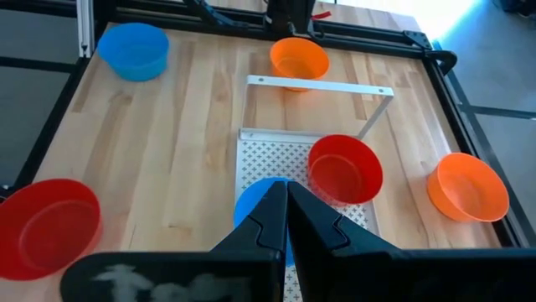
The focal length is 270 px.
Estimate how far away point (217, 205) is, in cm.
40.5
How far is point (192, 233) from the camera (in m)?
0.379
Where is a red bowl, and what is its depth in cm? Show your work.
Pixel: (51, 212)
Endpoints: (51, 179), (51, 273)
Size in pixels = 273 - 179 = 94 px
Real size ~ 11.3 cm
Distance = focal length * real size / size in pixels = 270 * 11.3 / 94 = 32.5 cm
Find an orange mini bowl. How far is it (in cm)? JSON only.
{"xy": [467, 193], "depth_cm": 47.7}
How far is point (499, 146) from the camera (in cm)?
175.6
